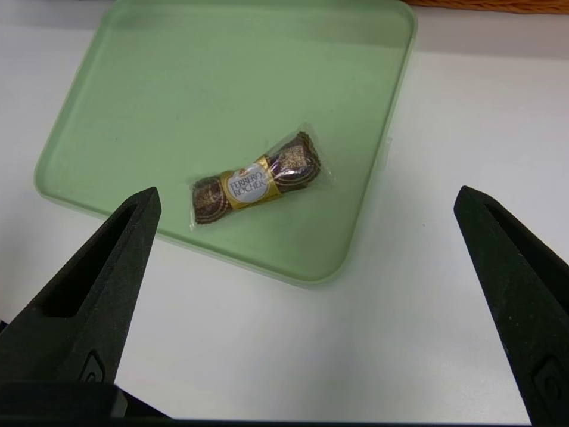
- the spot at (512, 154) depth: 298 mm
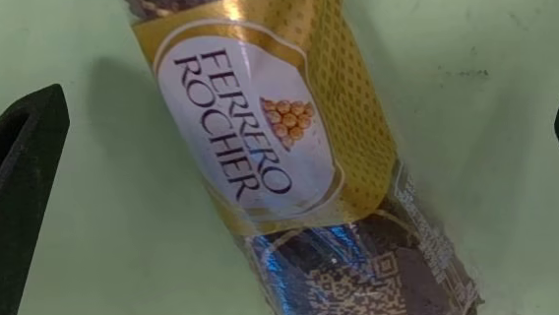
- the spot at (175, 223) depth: 146 mm
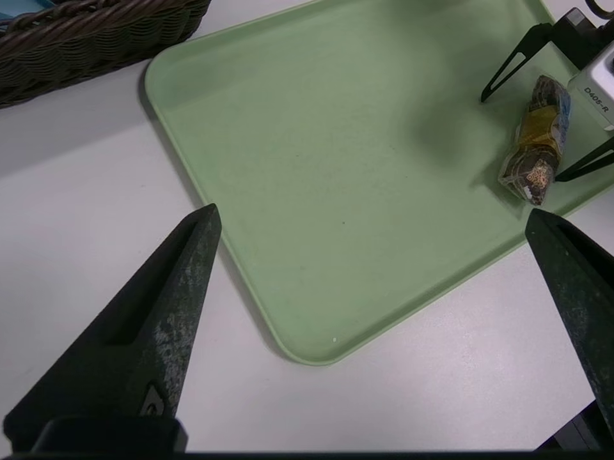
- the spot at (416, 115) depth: 354 mm
